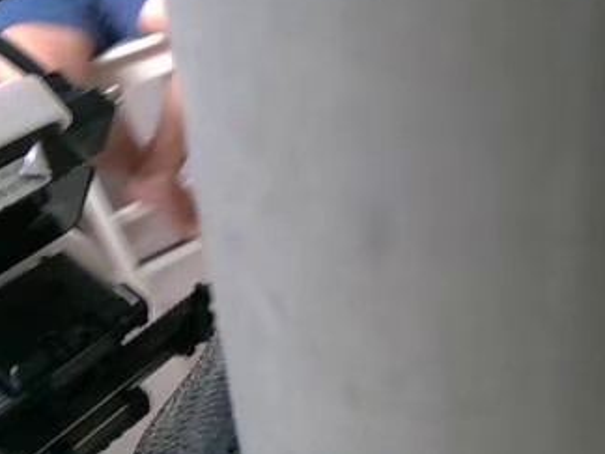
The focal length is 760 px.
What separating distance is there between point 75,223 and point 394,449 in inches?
6.61

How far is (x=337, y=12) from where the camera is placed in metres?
0.046

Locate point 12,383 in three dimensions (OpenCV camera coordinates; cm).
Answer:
(-7.2, 3.9, 20.6)

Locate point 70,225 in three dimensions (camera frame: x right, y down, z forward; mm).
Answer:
(-59, -1, 206)

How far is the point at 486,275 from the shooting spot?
1.94 inches

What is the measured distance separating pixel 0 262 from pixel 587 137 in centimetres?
18.2

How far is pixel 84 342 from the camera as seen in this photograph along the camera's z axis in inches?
8.39

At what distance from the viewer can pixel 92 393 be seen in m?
0.223

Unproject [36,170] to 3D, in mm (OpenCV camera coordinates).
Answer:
(-61, -13, 184)

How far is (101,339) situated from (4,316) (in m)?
0.025

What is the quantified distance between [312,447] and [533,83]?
0.113 feet

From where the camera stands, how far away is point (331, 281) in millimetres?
54

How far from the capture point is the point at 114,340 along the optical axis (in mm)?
219

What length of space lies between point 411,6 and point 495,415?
0.029 m

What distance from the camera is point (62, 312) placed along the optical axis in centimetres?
21.5

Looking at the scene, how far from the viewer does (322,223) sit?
0.053 m

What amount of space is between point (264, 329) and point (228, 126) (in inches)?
0.65

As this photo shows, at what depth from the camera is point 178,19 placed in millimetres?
56
